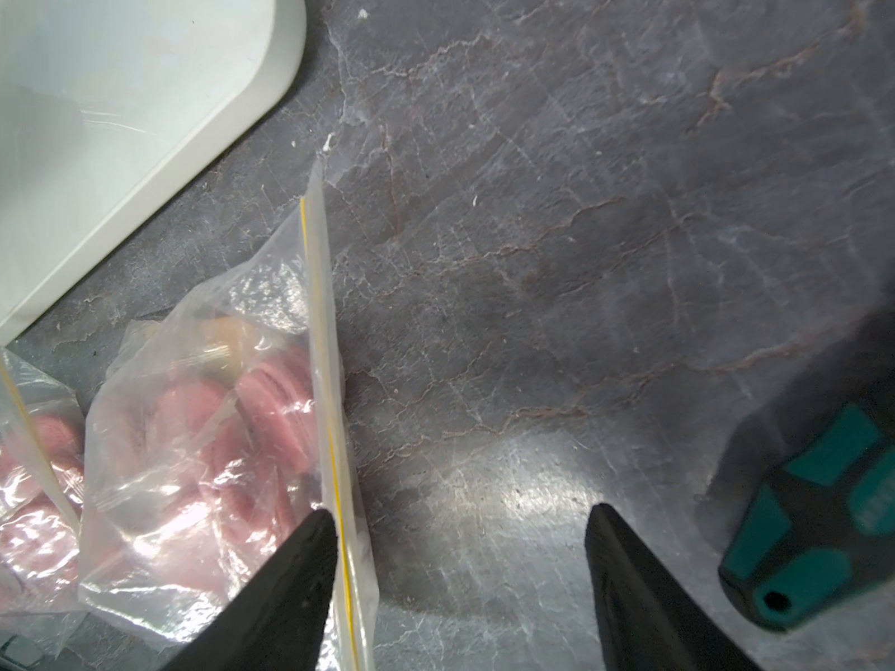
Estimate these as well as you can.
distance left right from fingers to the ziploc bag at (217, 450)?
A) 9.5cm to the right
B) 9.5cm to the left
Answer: B
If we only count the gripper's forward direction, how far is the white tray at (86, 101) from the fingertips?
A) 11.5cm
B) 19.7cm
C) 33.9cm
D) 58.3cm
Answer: B
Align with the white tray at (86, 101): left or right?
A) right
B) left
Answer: B
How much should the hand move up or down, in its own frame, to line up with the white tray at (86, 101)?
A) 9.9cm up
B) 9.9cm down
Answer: A
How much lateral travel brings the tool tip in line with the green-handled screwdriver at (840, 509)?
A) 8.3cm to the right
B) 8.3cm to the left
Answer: A
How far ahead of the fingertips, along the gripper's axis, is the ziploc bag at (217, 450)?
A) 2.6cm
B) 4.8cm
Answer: B
